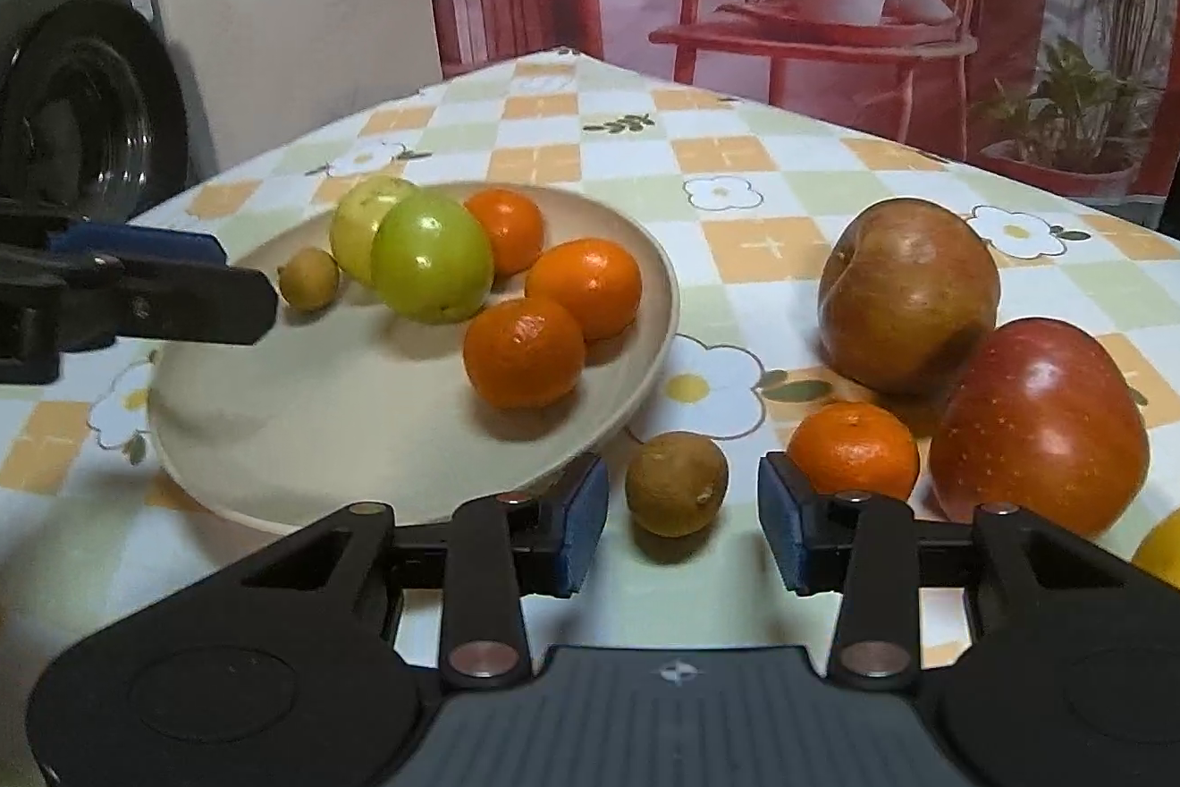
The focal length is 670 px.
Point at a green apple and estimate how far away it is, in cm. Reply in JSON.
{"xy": [431, 259], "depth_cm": 21.8}
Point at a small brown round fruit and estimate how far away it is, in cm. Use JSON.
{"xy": [679, 469], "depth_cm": 14.6}
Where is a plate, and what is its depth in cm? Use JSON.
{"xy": [357, 401], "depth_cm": 21.1}
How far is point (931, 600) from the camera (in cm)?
15.1
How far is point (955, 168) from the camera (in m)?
0.381
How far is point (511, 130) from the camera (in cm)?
42.7
